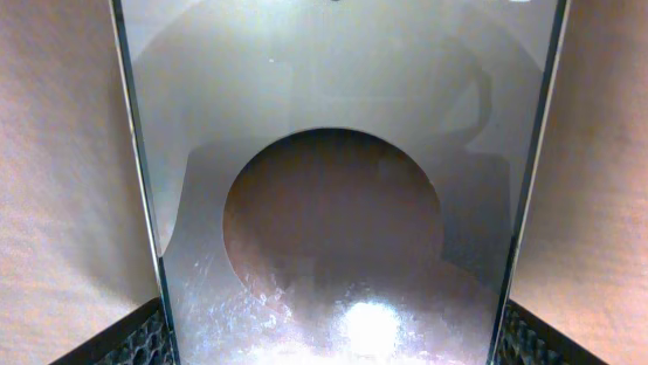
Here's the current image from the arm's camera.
(1) Quick one: depth of the spot at [59, 295]? [cm] Round it. Answer in a sentence.
Solution: The spot at [59, 295] sits about 9 centimeters away.
(2) Tell me the distance between the camera and the spot at [213, 179]. [cm] Round it. Answer in a sentence.
Solution: It's roughly 8 centimeters from the lens.
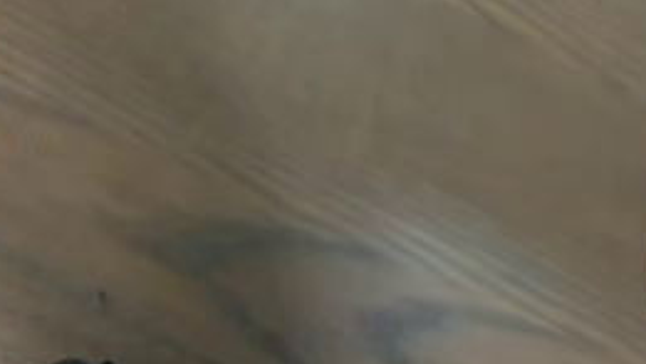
(3) Quick one: depth of the spot at [87, 157]? [cm] Round it. Answer in a sentence.
Solution: The spot at [87, 157] sits about 38 centimeters away.
(4) Tell me the distance between the camera and the spot at [434, 236]. [cm] Round it. Answer in a sentence.
Solution: It's roughly 41 centimeters from the lens.
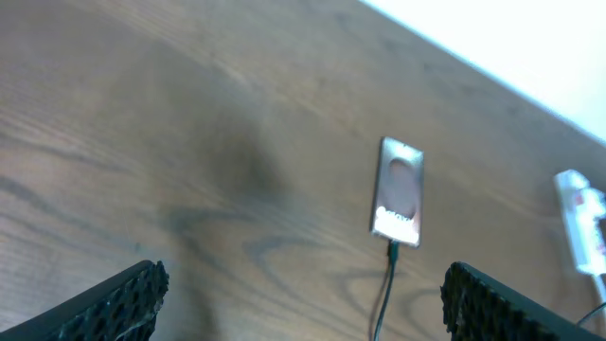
(5) Quick one: depth of the spot at [474, 318]? [cm] Round it. Answer in a sentence.
Solution: The spot at [474, 318] sits about 8 centimeters away.
(6) Tell me the distance between the camera and the spot at [173, 255]. [cm] Round it. Answer in a sentence.
Solution: It's roughly 32 centimeters from the lens.
